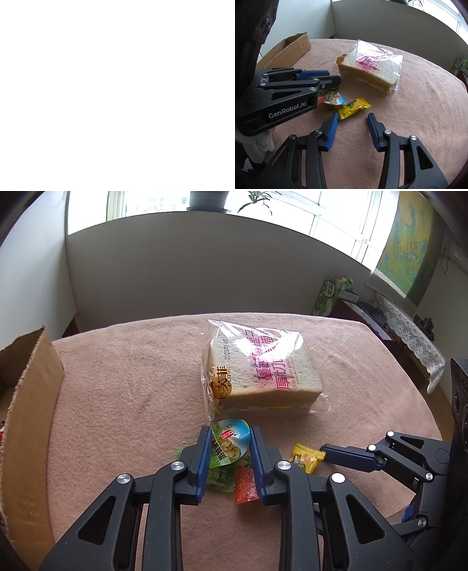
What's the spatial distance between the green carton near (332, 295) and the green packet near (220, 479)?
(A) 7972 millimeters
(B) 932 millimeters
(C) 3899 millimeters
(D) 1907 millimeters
(B)
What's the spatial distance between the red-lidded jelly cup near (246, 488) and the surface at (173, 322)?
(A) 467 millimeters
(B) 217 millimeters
(B)
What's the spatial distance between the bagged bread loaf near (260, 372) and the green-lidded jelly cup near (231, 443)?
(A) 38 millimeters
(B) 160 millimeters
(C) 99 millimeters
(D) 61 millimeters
(D)
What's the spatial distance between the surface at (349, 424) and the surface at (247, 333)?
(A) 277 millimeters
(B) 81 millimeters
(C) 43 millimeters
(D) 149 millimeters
(D)
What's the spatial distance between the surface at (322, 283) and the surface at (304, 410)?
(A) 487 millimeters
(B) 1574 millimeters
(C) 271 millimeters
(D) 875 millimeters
(D)
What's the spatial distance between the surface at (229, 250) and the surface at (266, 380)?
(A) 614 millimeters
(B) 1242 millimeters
(A)
